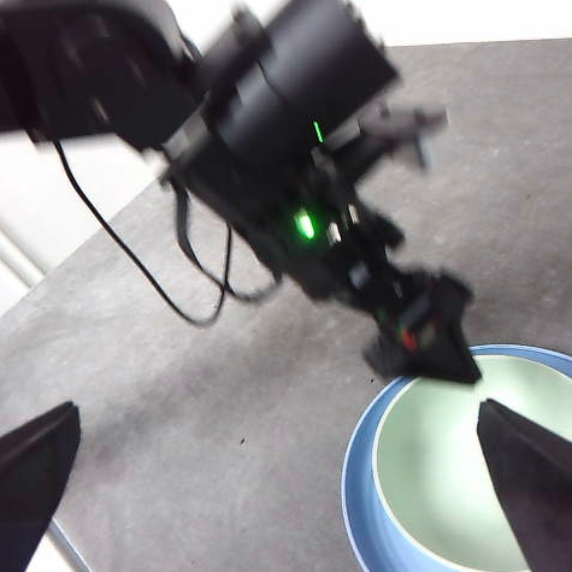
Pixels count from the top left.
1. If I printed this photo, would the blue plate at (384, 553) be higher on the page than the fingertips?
no
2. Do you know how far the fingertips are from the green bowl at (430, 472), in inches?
about 11.0 in
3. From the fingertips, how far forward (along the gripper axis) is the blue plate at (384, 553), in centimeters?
about 16.2 cm
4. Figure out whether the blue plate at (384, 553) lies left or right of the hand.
right
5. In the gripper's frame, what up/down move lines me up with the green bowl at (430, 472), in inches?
6.9 in down
